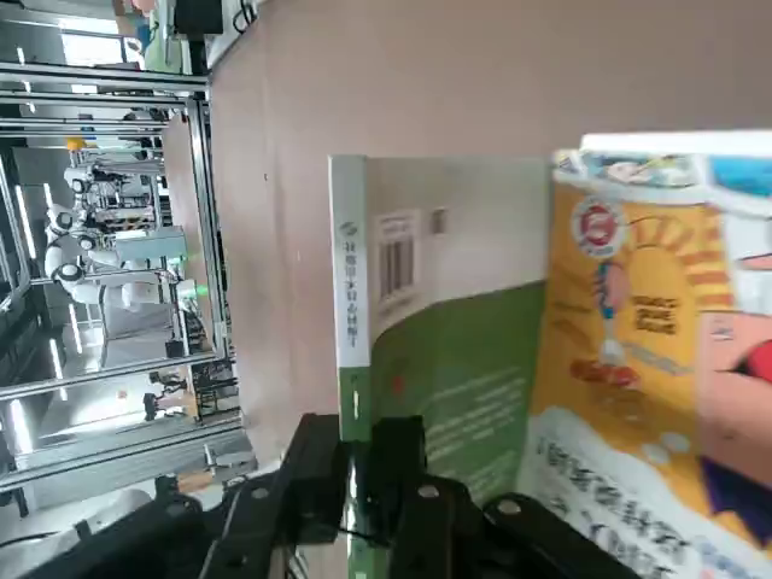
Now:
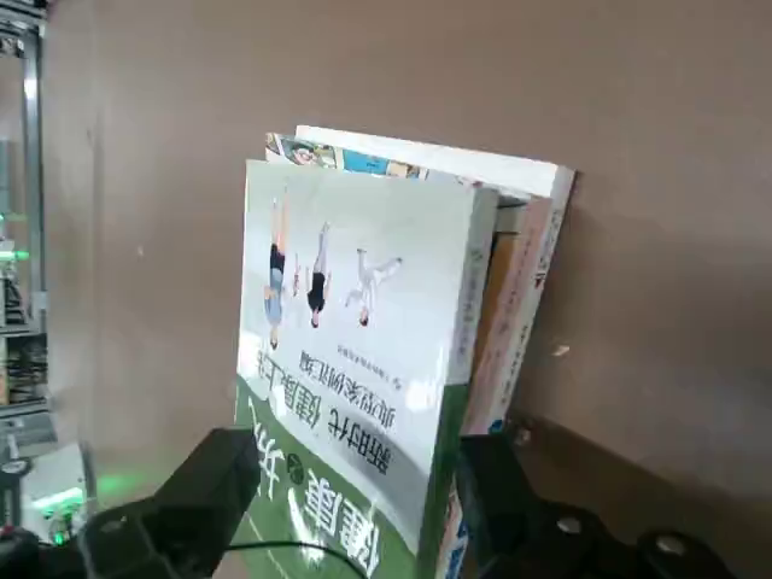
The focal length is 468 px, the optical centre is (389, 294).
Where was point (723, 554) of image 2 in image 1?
out of view
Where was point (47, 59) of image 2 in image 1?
[214, 119]
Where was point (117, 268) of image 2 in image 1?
[311, 299]
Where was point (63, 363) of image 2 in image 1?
[254, 386]
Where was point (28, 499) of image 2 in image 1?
hidden
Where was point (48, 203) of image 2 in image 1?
[225, 243]
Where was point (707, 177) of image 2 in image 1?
out of view
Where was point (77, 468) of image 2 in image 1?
hidden
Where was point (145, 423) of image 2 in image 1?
hidden
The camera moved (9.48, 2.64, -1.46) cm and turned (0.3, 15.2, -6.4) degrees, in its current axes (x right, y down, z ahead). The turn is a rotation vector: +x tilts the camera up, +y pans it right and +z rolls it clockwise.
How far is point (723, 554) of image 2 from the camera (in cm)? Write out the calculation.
Same point in image 1: out of view, so can't triangulate
Estimated depth ≈ 13.5 cm
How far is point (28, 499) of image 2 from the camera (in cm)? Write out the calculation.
Same point in image 1: hidden, so can't triangulate
Estimated depth ≈ 85.5 cm
